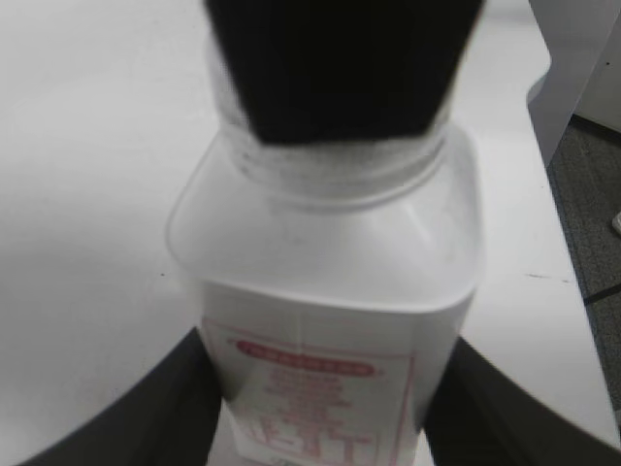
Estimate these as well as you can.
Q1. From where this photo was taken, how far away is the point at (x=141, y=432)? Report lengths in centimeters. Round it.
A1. The depth is 7cm.

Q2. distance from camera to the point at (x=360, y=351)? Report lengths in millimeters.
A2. It's roughly 80mm from the lens.

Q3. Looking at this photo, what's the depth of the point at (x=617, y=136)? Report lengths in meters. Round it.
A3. It's 1.08m away.

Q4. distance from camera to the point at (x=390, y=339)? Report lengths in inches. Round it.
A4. Looks like 3in.

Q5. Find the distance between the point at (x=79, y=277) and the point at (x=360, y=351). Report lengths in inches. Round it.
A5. Close to 6in.

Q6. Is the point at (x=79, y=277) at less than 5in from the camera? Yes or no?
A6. no

